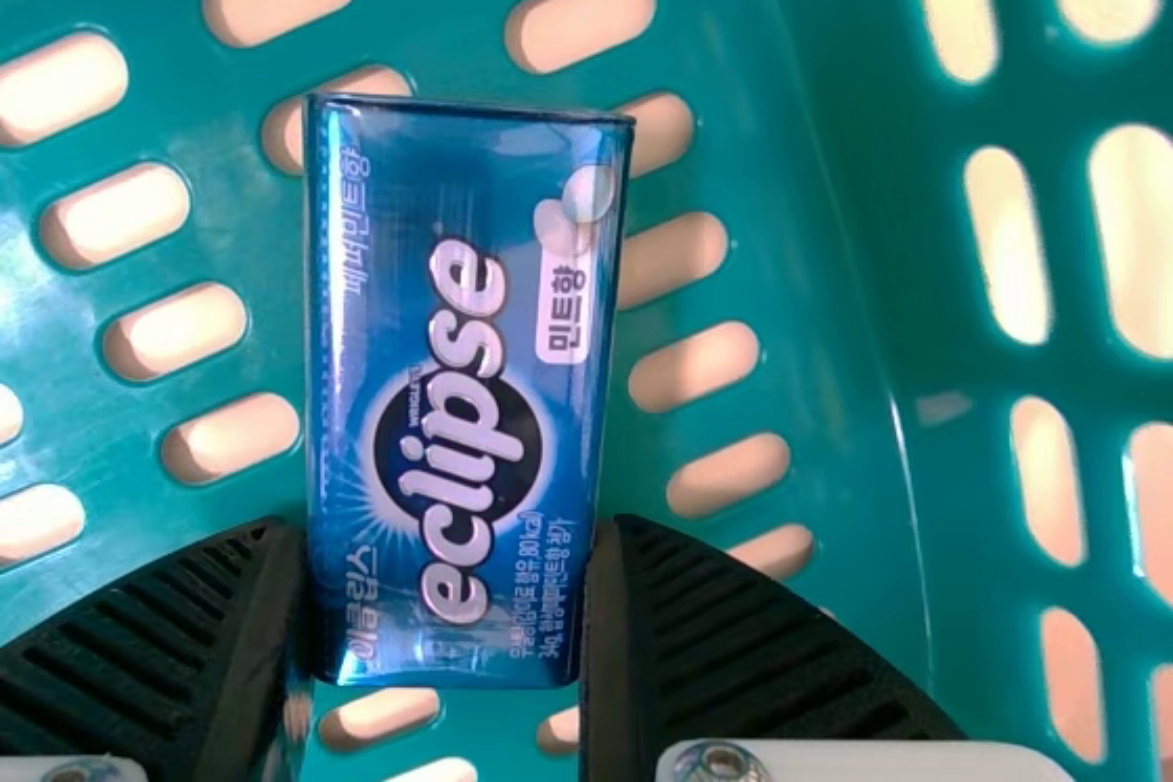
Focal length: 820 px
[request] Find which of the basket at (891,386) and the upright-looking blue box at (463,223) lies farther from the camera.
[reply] the basket
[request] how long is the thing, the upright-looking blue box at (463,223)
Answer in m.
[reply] 0.077m
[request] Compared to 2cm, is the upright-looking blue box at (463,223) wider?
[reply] yes
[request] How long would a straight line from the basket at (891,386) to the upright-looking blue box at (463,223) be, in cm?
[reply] 8.2cm
